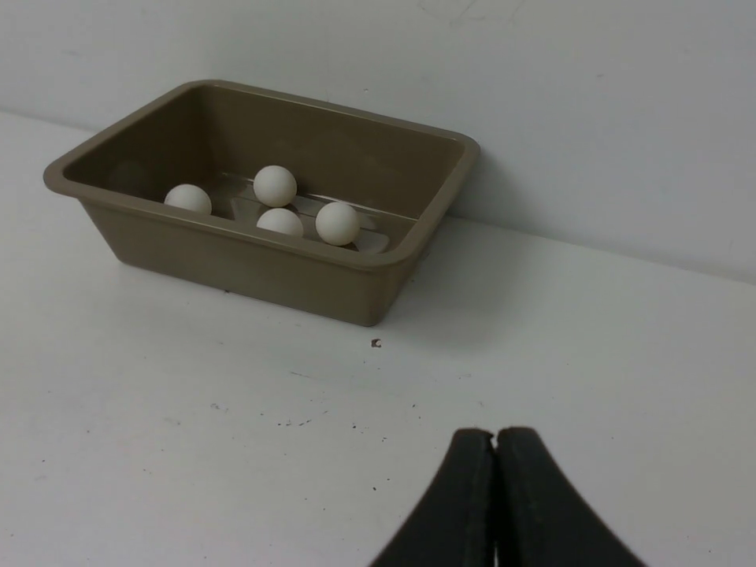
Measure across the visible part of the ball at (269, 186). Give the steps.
Physical span ≈ 3.9 cm
Opposite edges: (253, 186), (296, 186)
Apparent span = 296 - 253 = 43 px
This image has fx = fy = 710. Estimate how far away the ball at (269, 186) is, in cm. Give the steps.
Depth = focal length · physical span / apparent span = 710 · 3.9 / 43 = 64.4 cm
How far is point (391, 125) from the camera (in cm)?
66.3
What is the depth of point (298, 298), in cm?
57.1
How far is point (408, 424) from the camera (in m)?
0.507
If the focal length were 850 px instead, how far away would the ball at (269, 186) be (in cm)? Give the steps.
Depth = focal length · physical span / apparent span = 850 · 3.9 / 43 = 77.1 cm
